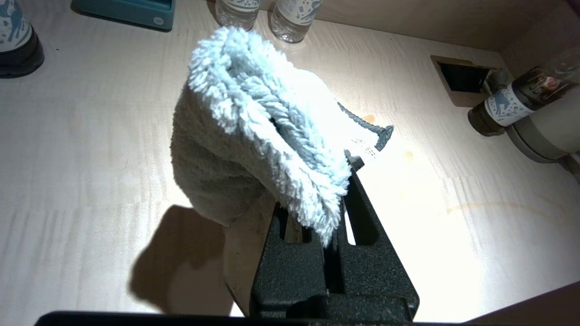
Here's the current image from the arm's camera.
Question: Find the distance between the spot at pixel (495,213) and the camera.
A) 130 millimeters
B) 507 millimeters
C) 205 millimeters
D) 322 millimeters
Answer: B) 507 millimeters

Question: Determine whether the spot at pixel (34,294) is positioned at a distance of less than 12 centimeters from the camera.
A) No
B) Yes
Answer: A) No

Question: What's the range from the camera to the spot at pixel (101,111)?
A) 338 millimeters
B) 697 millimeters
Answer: A) 338 millimeters

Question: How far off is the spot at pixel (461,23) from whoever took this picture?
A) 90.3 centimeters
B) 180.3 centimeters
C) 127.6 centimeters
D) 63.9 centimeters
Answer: D) 63.9 centimeters

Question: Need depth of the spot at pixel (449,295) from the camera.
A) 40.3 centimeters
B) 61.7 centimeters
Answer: A) 40.3 centimeters

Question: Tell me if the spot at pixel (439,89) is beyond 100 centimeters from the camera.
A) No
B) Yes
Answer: A) No

